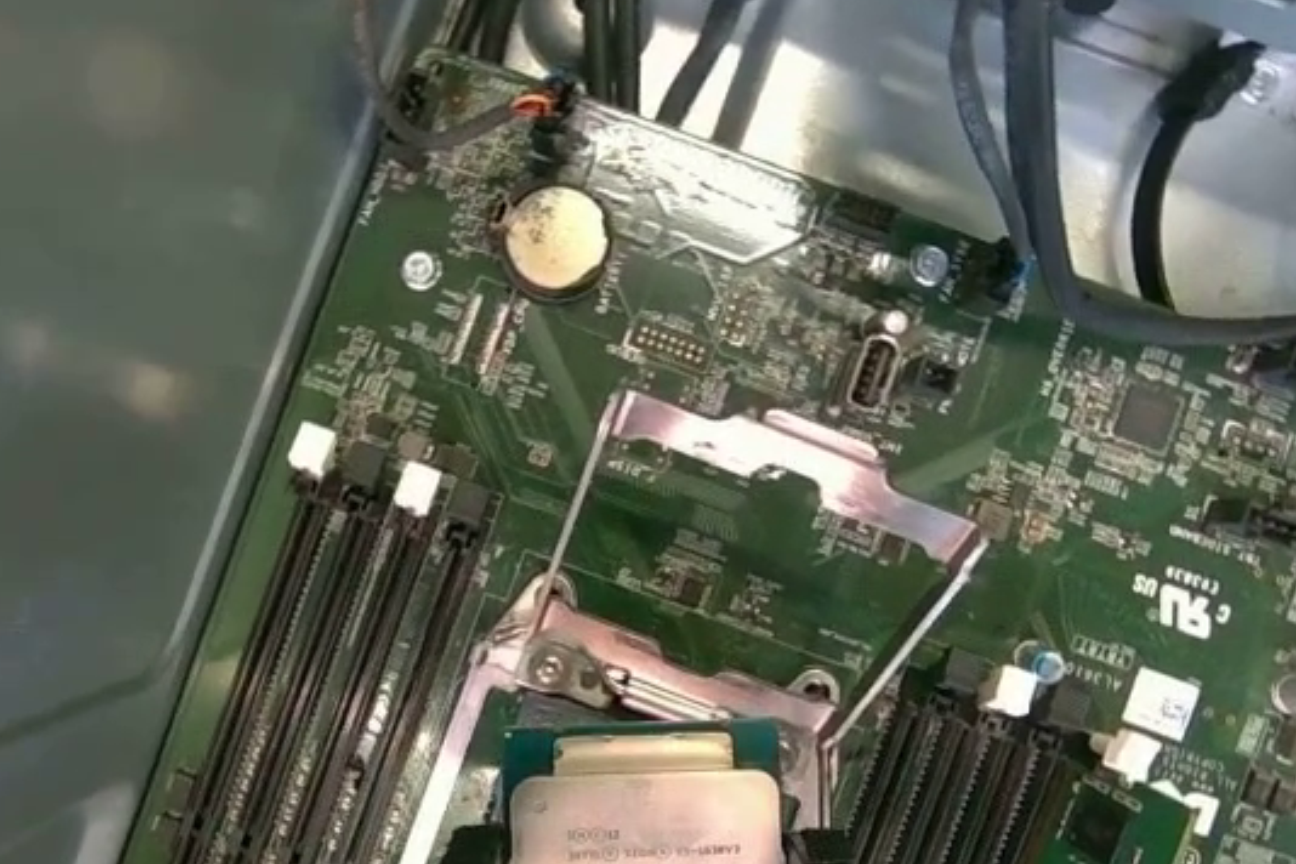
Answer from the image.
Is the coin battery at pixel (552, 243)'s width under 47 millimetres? yes
